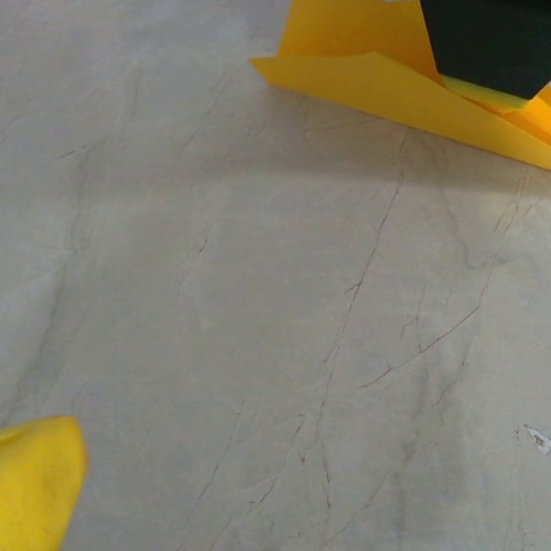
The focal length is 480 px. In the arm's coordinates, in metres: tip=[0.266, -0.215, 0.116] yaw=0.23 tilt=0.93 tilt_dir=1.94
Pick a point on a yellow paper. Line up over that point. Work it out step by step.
Yellow paper: pixel (335, 65)
Spot straight below the gripper: (368, 470)
Error right in the picture ≈ -0.001 m
Error up in the picture ≈ 0.176 m
Picture right, in the arm's axes = (cos(yaw), sin(yaw)) = (cos(0.23), sin(0.23)) = (0.974, 0.228)
Picture up, in the arm's axes = (-sin(yaw), cos(yaw)) = (-0.228, 0.974)
Move = error right × picture right + error up × picture up = -0.001 × (0.974, 0.228) + 0.176 × (-0.228, 0.974) = (-0.041, 0.171) m
Goal = tip + move = (0.266, -0.215) + (-0.041, 0.171) = (0.225, -0.044) m
Length of the move = √((-0.041)² + 0.171²) = 0.176 m
Lined up before moving (within 0.02 m)? 0.176 ≥ 0.02, so no
